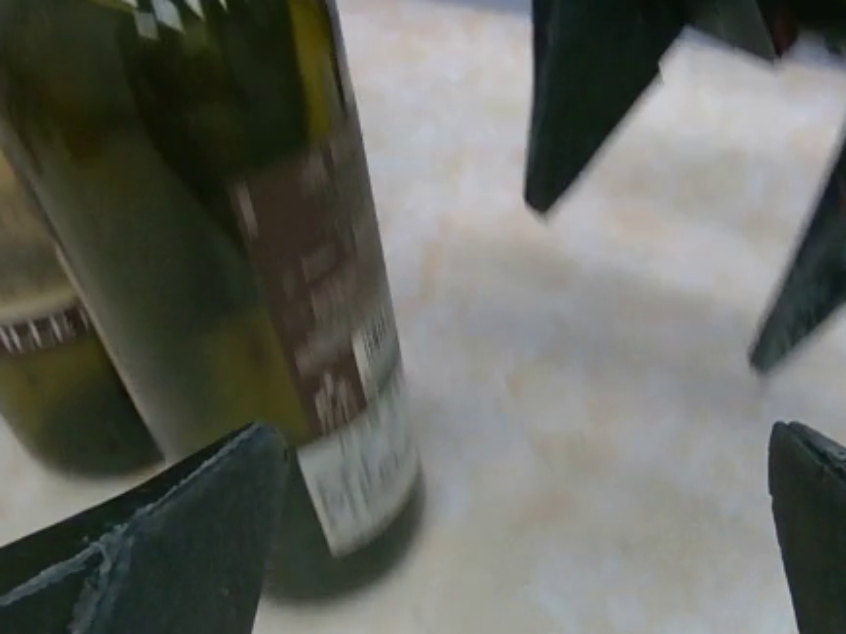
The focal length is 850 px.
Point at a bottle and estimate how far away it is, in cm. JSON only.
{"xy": [145, 4], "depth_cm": 14.6}
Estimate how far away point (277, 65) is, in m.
0.160
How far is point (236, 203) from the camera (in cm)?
16.7
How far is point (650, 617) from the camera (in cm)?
26.7
